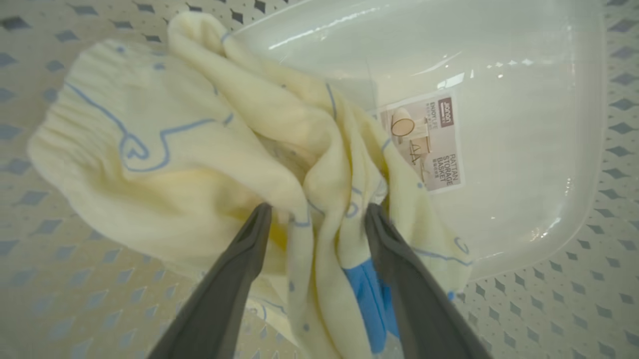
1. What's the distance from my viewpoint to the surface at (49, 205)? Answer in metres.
about 0.111 metres
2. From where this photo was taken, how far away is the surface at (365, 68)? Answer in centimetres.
about 14.8 centimetres
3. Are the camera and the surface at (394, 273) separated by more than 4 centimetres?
yes
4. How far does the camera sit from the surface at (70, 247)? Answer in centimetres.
about 11.8 centimetres
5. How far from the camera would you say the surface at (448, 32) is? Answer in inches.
about 5.3 inches
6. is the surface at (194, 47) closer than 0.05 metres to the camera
no
